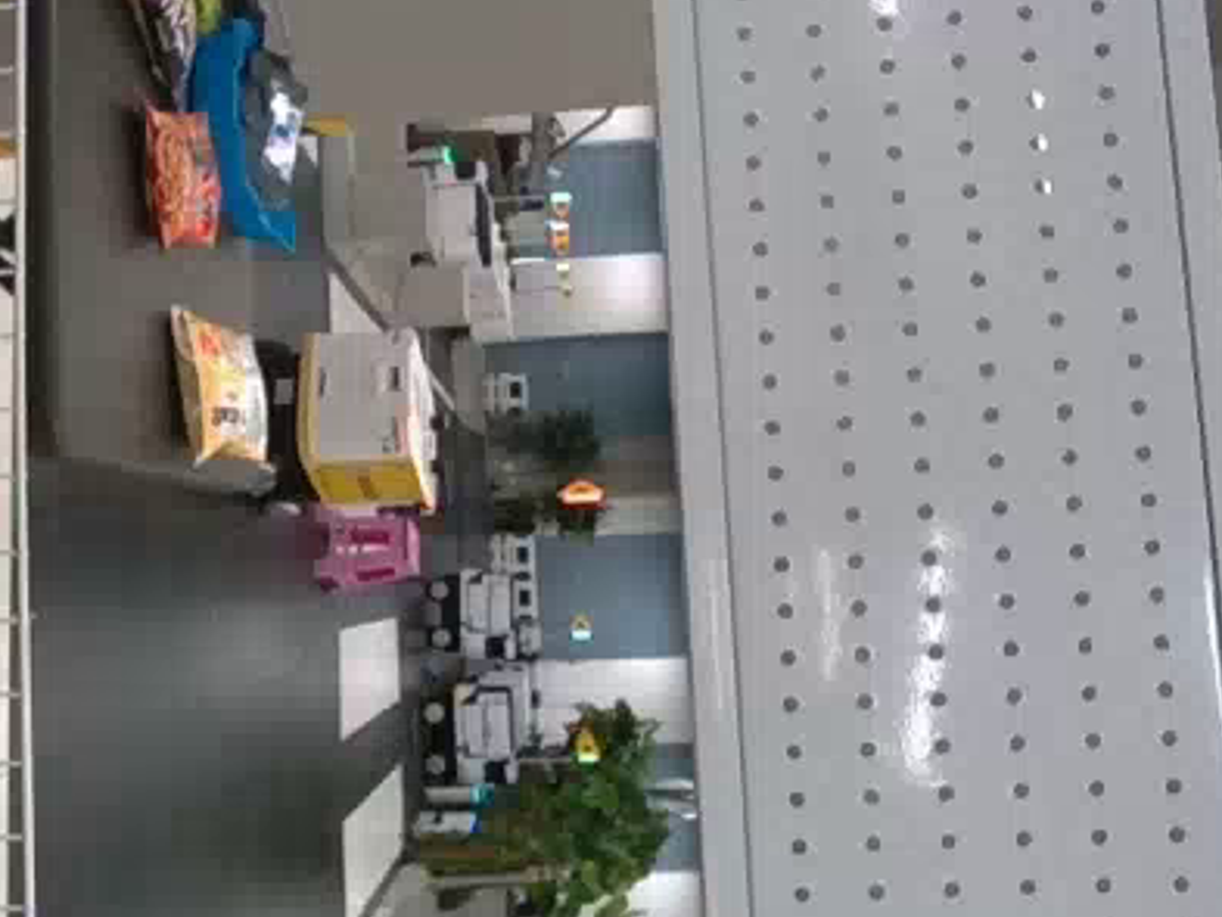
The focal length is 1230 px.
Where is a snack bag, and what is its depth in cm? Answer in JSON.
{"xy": [222, 387], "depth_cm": 152.6}
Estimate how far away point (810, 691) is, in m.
0.412
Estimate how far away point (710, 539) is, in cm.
42.3
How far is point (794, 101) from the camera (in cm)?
44.1
